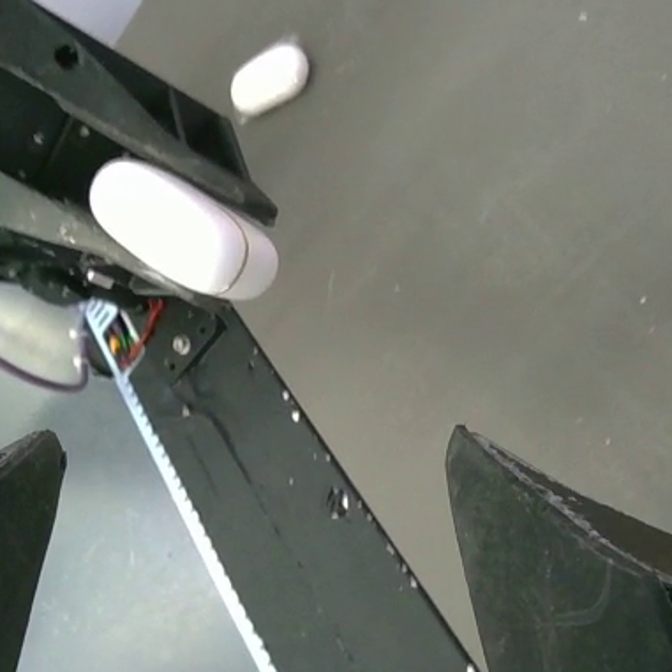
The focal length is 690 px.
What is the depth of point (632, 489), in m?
0.333
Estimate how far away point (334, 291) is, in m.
0.468
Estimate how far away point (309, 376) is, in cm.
46.9
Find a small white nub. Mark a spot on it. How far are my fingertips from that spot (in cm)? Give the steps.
Where the fingertips would meet: pixel (254, 445), depth ≈ 14.9 cm
Small white nub: pixel (274, 76), depth ≈ 50.6 cm
Forward = object depth - fingertip depth = 50.6 - 14.9 = 35.7 cm
Right of the fingertips ≈ 0.6 cm
Down from the fingertips ≈ -22.2 cm
Straight-line distance = √(forward² + right² + down²) = √(35.7² + 0.6² + (-22.2)²) = 42.0 cm
